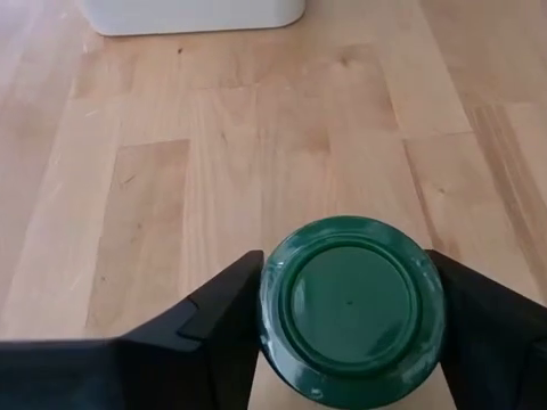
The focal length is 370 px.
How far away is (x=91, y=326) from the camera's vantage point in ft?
0.64

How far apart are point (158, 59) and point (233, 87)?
70mm

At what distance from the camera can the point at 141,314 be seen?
0.642ft

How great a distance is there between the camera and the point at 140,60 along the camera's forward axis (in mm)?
298

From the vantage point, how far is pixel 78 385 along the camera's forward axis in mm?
38

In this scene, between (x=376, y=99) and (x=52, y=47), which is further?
(x=52, y=47)

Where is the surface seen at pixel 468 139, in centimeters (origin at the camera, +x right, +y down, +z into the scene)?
(12.5, -4.2, 22.5)

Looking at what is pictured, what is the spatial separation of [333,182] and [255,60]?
0.411 ft

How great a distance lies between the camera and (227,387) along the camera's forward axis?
7.0 cm

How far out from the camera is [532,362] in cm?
5.4

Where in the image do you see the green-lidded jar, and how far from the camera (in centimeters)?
[350,308], 7.9 centimeters

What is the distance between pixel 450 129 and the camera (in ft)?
0.76

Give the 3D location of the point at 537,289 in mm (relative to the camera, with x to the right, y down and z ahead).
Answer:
(134, 43, 175)

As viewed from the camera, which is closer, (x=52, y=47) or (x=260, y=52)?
(x=260, y=52)

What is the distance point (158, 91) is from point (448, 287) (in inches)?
9.98

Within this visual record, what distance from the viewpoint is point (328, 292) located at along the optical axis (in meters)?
0.08

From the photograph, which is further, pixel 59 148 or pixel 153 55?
pixel 153 55

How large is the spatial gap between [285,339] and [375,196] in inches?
5.92
